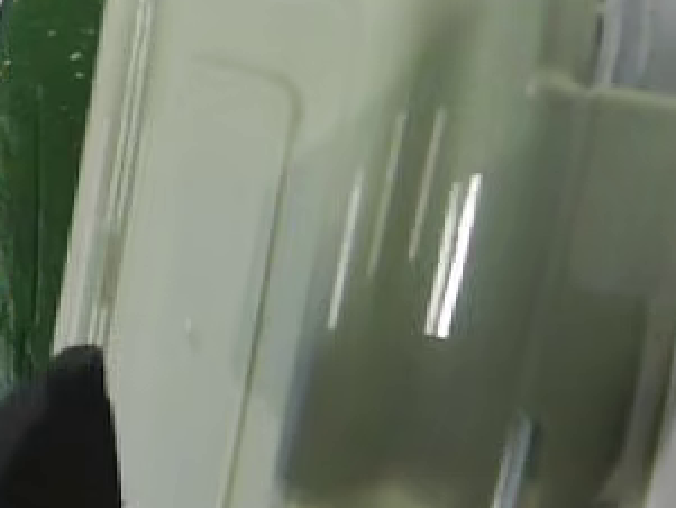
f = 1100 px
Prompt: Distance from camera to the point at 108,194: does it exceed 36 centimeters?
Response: No.

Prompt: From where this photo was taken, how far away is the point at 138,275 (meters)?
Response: About 0.162 meters.

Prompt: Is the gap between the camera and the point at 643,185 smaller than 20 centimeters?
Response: Yes.

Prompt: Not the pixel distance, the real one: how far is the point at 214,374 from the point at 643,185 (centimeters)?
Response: About 6.0 centimeters.

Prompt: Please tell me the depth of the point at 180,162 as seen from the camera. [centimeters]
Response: About 15.1 centimeters.

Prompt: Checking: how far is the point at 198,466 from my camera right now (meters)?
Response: About 0.145 meters.

